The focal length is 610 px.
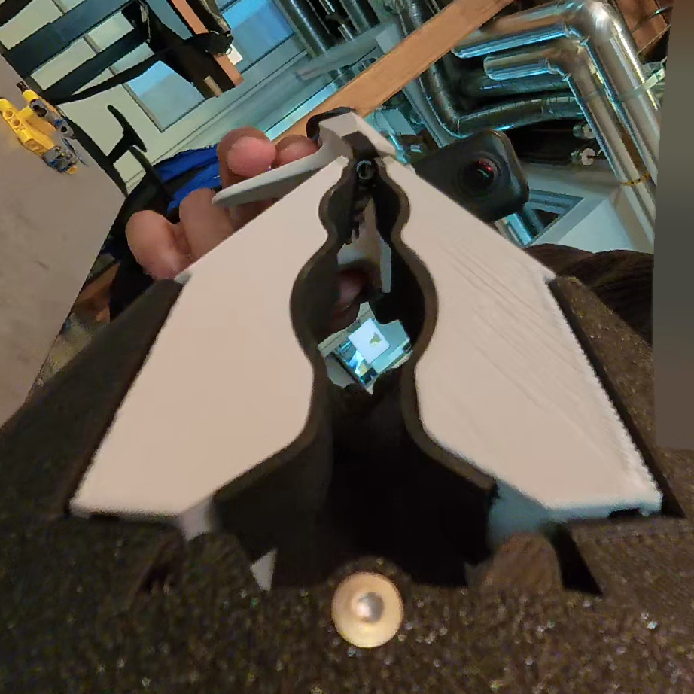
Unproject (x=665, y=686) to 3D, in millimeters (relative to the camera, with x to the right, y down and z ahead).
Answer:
(25, 25, 53)

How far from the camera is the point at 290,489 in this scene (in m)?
0.08

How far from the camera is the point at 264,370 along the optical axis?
0.269 feet

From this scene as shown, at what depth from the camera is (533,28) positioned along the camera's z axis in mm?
2604

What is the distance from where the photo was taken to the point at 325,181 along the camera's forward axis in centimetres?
11.7

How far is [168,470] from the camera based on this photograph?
0.07 m

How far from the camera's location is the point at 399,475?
0.966 ft

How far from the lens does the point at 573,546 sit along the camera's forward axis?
6.6cm

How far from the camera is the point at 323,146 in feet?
0.60

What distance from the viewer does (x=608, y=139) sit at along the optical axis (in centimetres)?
277.8

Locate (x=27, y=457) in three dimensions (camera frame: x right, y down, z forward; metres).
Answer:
(-0.036, 0.011, 0.074)
